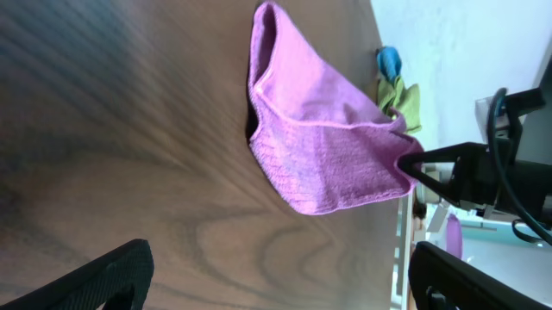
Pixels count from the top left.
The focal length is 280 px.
How distant is pixel <523, 261> from pixel <58, 58>, in cm? Roughly is fine. Don't use digits.
three hundred fifty-one centimetres
How far does the camera sit from pixel <334, 90>, in cm? Roughly is fine. Don't use digits.
thirty-six centimetres
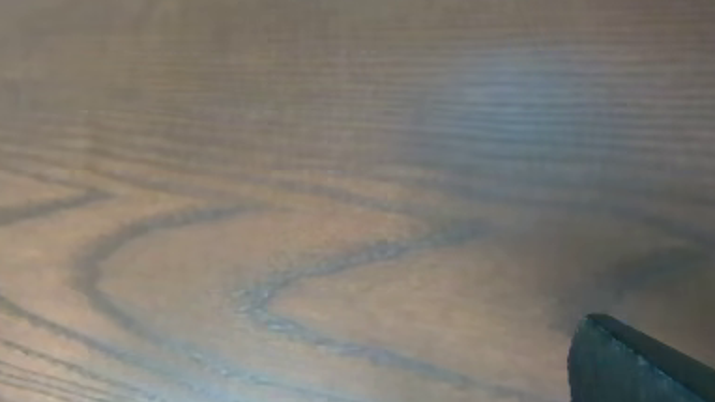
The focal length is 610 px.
How distant is pixel <596, 131> from pixel <302, 391>, in cm? Roughly is fine. Don't use digits.
seventeen centimetres
How far does the camera sit from pixel <133, 309>, in cm? Roughly is fine. Don't use digits.
twenty-nine centimetres
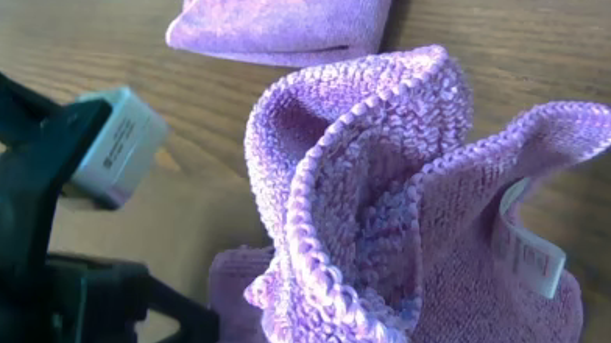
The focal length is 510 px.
How distant is pixel <493, 125> from pixel <141, 265>, in cm? Roughly is fine. Don't use digits.
seventeen centimetres
How far does the camera sit from pixel <36, 331>, in cm? Roughly is fine. Don't use digits.
sixteen centimetres
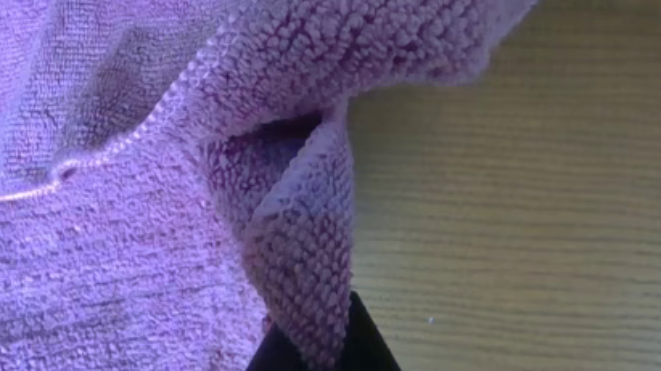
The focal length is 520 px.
How distant is pixel <264, 354> from pixel <435, 260>, in cm? Roughly is fine. Don't use digits.
fourteen centimetres
How far does the camera sit from pixel <435, 260>, in cm? Roughly is fine. Don't use digits.
twenty centimetres
